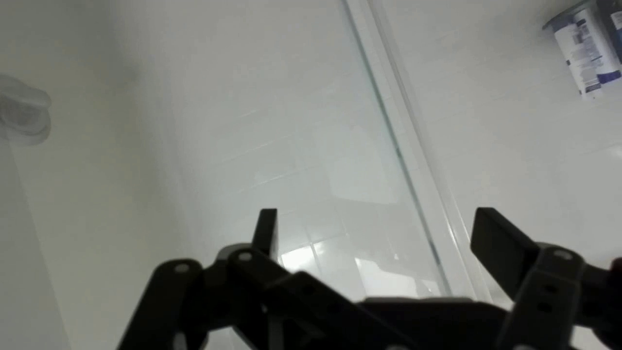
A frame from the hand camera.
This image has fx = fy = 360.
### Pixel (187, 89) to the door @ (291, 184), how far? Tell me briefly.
Close to 46 cm.

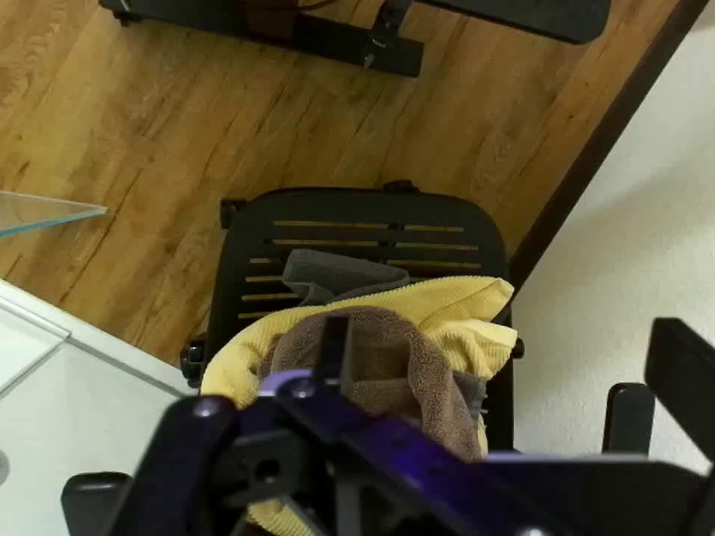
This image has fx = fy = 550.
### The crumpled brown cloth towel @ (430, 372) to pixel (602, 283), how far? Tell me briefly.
Close to 60 cm.

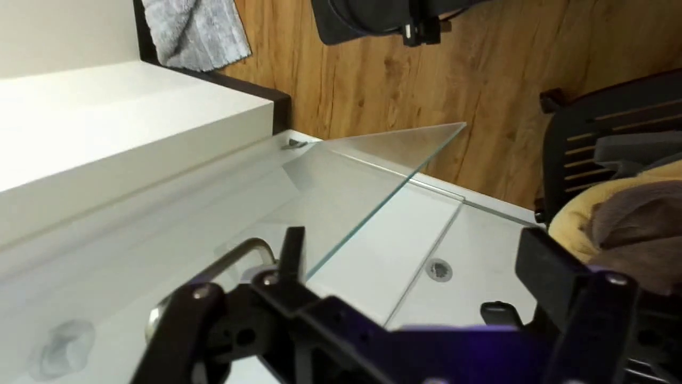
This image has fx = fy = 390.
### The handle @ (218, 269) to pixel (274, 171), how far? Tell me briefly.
Close to 114 cm.

